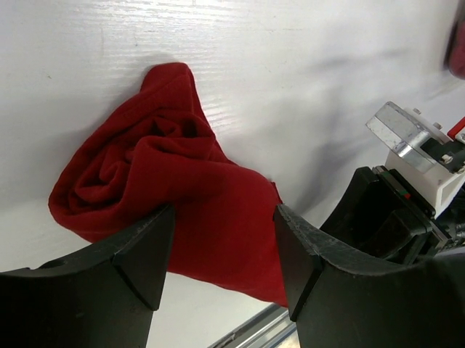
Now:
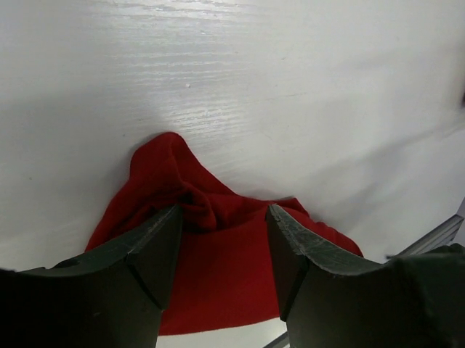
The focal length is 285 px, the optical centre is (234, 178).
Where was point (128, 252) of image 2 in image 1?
on the gripper
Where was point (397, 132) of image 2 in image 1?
[385, 86]
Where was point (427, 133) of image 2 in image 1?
[412, 91]
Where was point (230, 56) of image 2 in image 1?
out of view
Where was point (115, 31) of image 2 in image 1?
out of view
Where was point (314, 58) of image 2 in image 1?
out of view
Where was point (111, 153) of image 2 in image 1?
[123, 62]
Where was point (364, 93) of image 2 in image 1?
[352, 39]
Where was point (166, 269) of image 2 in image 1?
on the gripper
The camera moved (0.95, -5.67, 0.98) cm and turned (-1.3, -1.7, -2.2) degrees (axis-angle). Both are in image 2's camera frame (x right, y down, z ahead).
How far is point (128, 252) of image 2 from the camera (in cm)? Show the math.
Same point in image 1: it moves with the camera, so can't triangulate
Depth ≈ 8.4 cm
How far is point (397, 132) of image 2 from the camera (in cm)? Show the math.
Same point in image 1: (385, 86)
Lens distortion: small
Without the rotation = (385, 86) rotated by (1.3, 1.7, 2.2) degrees = (401, 83)
Parallax in y = 83 - 132 = -49 px
Pixels from centre = 83 - 178 = -95 px
Depth = (focal length · move down - pixels from centre · move ahead) / parallax = (285 · (-5.67) - (-95) · 0.98) / (-49) = (-1615.95 - (-93.1)) / (-49) = -1522.85 / (-49) = 31.1 cm
